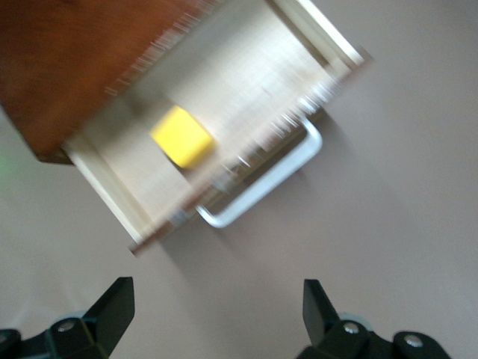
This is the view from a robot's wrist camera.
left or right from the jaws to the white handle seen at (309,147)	right
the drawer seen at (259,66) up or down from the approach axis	up
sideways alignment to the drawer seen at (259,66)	right 3.7 centimeters
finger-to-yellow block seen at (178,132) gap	21.5 centimeters
